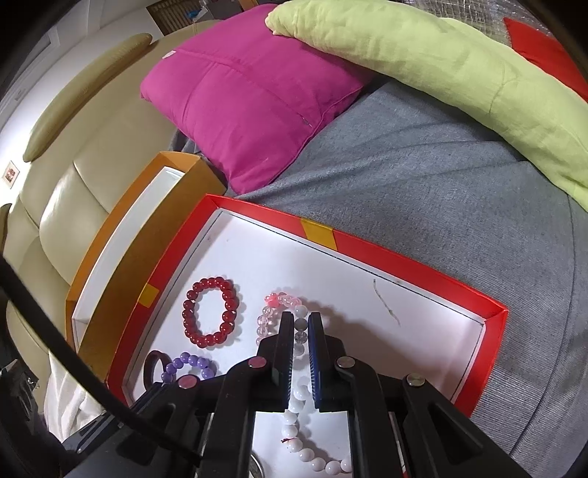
<question>Depth to the surface at (282, 370), please.</question>
<answer>~7.2 cm.</answer>
<question>Depth to the surface at (215, 251), please.</question>
<answer>~20.4 cm.</answer>
<question>Depth to the surface at (479, 360), please.</question>
<answer>~7.8 cm.</answer>
<question>Depth to the surface at (340, 289), please.</question>
<answer>~14.0 cm.</answer>
<question>Depth to the surface at (197, 160), please.</question>
<answer>~22.0 cm.</answer>
<question>Depth to the surface at (418, 205), please.</question>
<answer>~15.3 cm.</answer>
